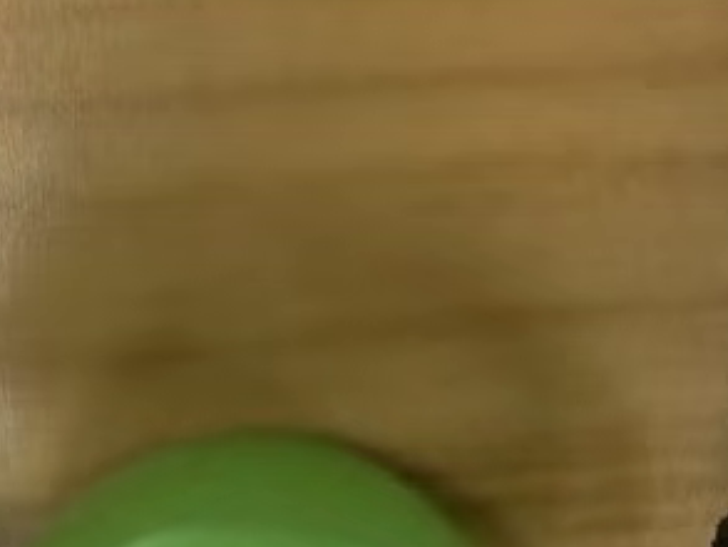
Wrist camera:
What distance is pixel (x=60, y=48) from the camera at? Tell me briefly. -> Somewhere near 95 millimetres.
What's the distance from my viewpoint to pixel (x=431, y=324)? Tell me briefly. -> Roughly 105 millimetres.
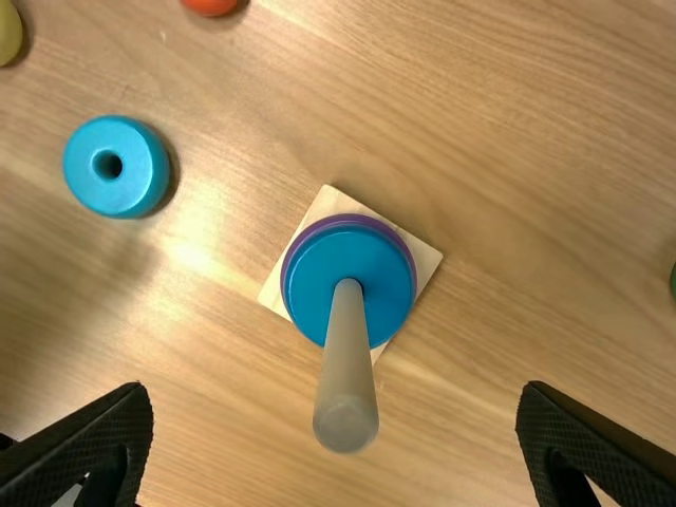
What distance is pixel (x=336, y=216) from the camera at? Tell me briefly. -> Somewhere near 229 millimetres.
What's the distance from my viewpoint to the peg at (x=350, y=369)? Tell me briefly. -> Roughly 100 millimetres.
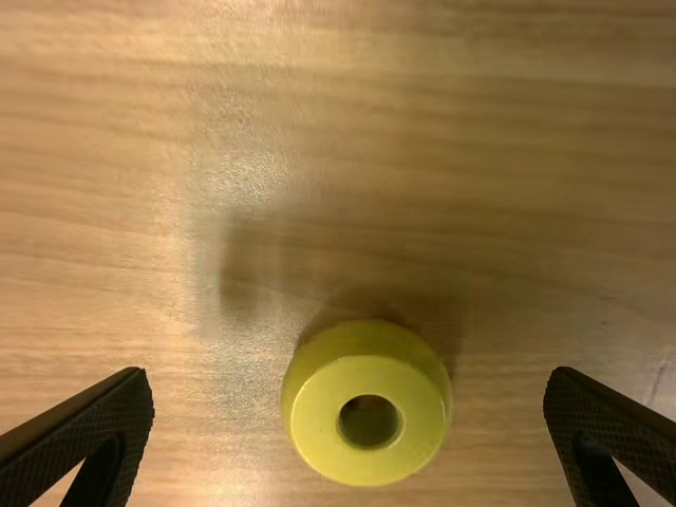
What distance is pixel (x=521, y=348) from the camera at? Tell me briefly. -> Somewhere near 127 millimetres.
What's the distance from my viewpoint to pixel (x=550, y=115)? Tell me briefly. -> Roughly 108 millimetres.
